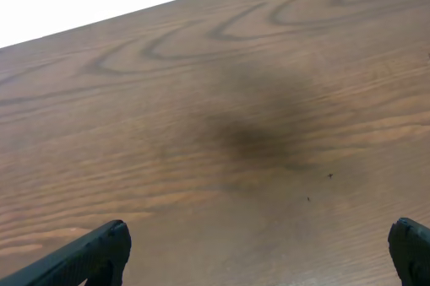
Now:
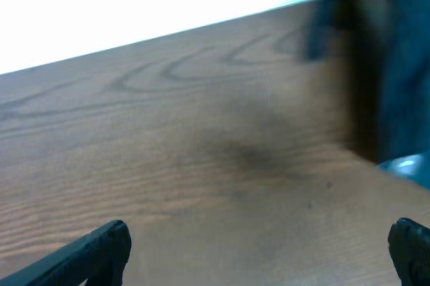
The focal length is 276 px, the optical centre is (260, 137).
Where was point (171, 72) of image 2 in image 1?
[154, 50]
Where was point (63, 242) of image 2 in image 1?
[39, 243]
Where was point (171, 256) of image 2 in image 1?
[156, 258]
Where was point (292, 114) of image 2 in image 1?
[289, 95]
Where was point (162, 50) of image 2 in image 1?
[143, 25]
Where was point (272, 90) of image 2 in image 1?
[266, 69]
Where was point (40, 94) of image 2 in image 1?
[9, 79]
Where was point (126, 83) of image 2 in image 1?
[103, 65]
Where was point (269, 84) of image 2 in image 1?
[263, 62]
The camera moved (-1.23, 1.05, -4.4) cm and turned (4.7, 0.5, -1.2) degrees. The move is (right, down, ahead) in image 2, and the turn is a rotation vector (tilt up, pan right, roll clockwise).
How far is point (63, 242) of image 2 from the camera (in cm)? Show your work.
Match in image 1: (39, 243)
Lens distortion: small
With the camera's turn undone = (39, 243) rotated by (-4.7, -0.5, 1.2) degrees = (25, 266)
Parallax in x = 25 - 63 = -38 px
Pixels from centre = 25 - 260 = -235 px
Depth = (focal length × move right - pixels from centre × move ahead) / parallax = (276 × (-1.23) - (-235) × (-4.4)) / (-38) = (-339.48 - 1034) / (-38) = -1373.48 / (-38) = 36.1 cm
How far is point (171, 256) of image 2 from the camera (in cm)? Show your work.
Match in image 1: (156, 258)
Lens distortion: small
With the camera's turn undone = (156, 258) rotated by (-4.7, -0.5, 1.2) degrees = (146, 284)
Parallax in y = 284 - 256 = 28 px
Pixels from centre = 284 - 137 = 147 px
Depth = (focal length × move down - pixels from centre × move ahead) / parallax = (276 × 1.05 - 147 × (-4.4)) / 28 = (289.8 - (-646.8)) / 28 = 936.6 / 28 = 33.5 cm
